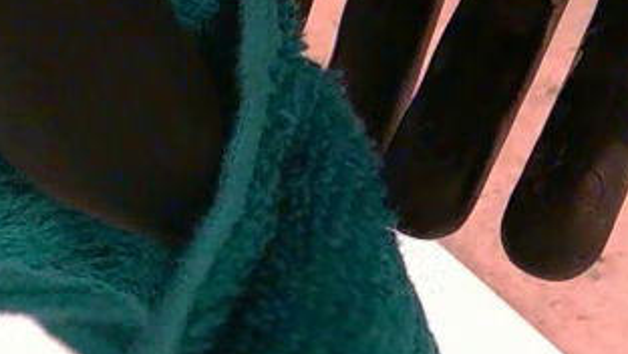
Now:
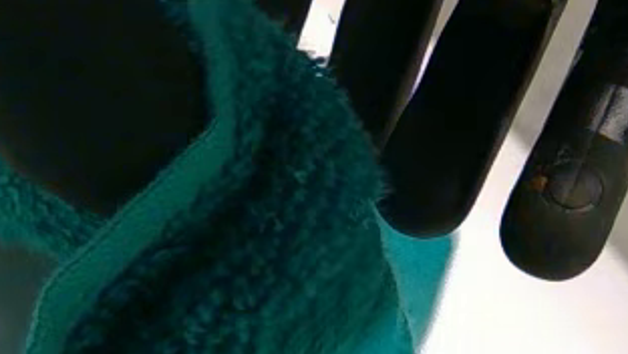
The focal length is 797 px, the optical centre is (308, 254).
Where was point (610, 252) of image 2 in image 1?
out of view
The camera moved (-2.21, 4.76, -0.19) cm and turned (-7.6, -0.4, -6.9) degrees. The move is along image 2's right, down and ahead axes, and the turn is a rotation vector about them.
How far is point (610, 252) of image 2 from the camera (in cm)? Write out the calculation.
Same point in image 1: out of view, so can't triangulate
Depth: about 62.5 cm
